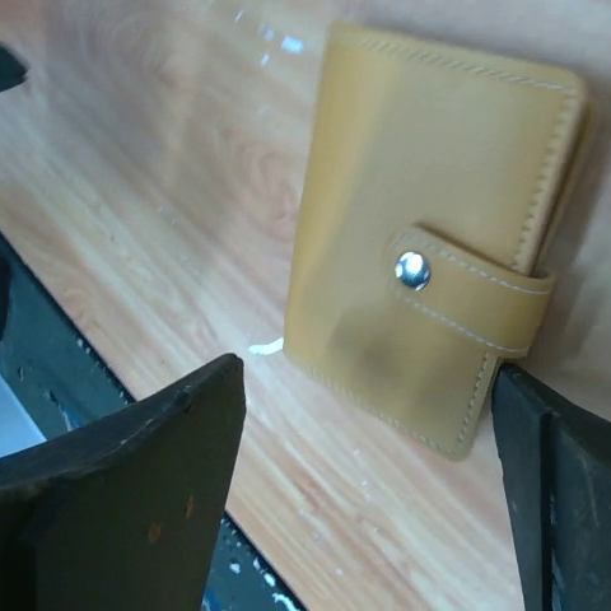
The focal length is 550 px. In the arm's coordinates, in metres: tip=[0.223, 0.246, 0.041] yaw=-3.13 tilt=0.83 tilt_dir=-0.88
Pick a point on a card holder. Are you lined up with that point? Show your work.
Card holder: at (452, 130)
Going straight down, the gripper lands at: (386, 358)
Offset right in the image ≈ 0.020 m
Offset up in the image ≈ 0.062 m
Image right, in the arm's axes = (cos(yaw), sin(yaw)) = (cos(-3.13), sin(-3.13)) = (-1.000, -0.012)
Image up, in the arm's axes = (-sin(yaw), cos(yaw)) = (0.012, -1.000)
Move = offset right × image right + offset up × image up = 0.020 × (-1.000, -0.012) + 0.062 × (0.012, -1.000) = (-0.019, -0.062) m
Goal = tip + move = (0.223, 0.246) + (-0.019, -0.062) = (0.204, 0.184) m
Length of the move = √((-0.019)² + (-0.062)²) = 0.065 m
Lined up (within 0.02 m)? 0.065 ≥ 0.02, so no
